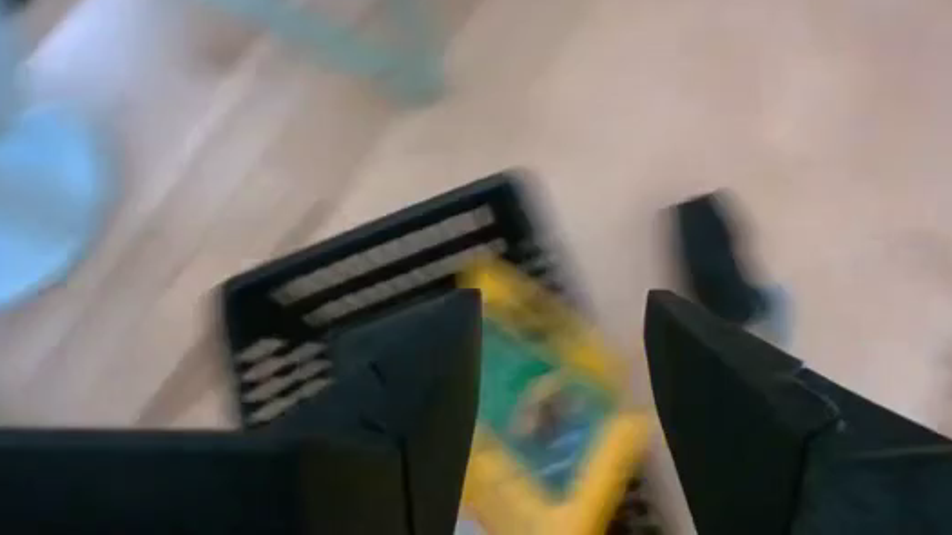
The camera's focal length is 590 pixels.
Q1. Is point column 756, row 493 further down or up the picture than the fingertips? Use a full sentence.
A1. In the picture, point column 756, row 493 appears further down.

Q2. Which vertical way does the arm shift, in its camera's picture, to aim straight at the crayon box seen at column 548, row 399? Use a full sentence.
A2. Going by the hand-eye camera, the hand must shift toward the crayon box seen at column 548, row 399 down.

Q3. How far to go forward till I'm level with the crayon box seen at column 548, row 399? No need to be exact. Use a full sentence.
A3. The approach depth from the fingertips to the crayon box seen at column 548, row 399 is about 0.04 meters.

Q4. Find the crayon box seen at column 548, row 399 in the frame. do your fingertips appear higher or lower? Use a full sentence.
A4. The fingertips are higher in the frame.

